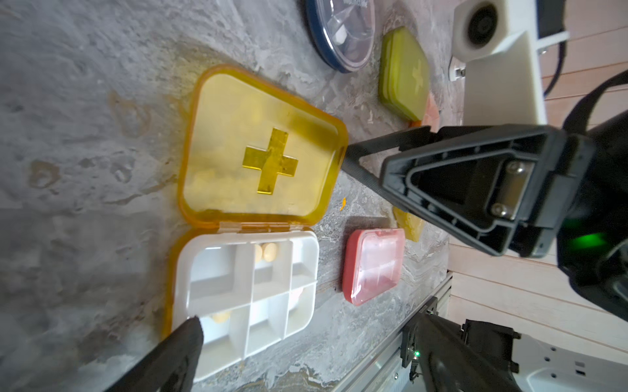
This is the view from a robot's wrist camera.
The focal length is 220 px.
How far should the jaws open to grab the white tray in cm? No need to be exact. Write numbers in words. seven centimetres
I'd like the distance from the camera to the white tray. Report lengths in cm. No need to be exact. Write numbers in words. thirteen centimetres
